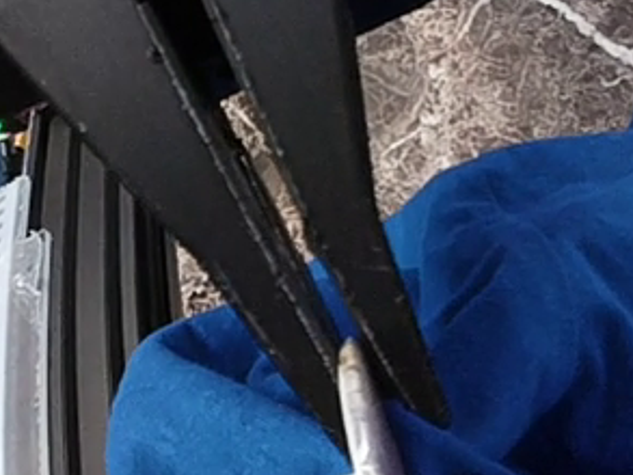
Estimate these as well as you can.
Depth order question: does point [271, 52] come after point [495, 29] going away from the camera?
no
If I'm looking through this camera, how far away is point [160, 124]?
0.092 metres
Hey, which is nearer the camera, point [491, 381] or point [627, 121]?
point [491, 381]
By how much does the camera's distance to point [11, 96] exceed its distance to point [359, 316]?
0.033 metres
